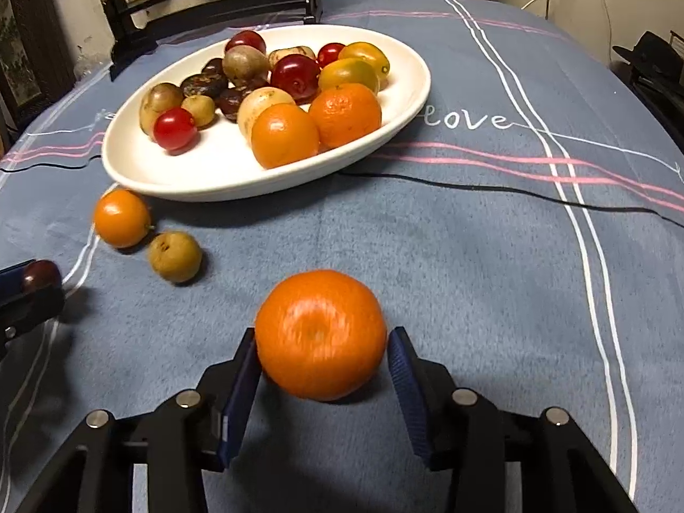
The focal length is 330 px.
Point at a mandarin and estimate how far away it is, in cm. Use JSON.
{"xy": [321, 334], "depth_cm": 9.3}
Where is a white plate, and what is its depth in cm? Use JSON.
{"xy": [221, 167], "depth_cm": 19.6}
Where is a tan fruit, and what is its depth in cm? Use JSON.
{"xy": [174, 255], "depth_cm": 14.0}
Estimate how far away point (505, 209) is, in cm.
15.6
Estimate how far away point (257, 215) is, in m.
0.17
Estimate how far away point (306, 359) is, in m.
0.09
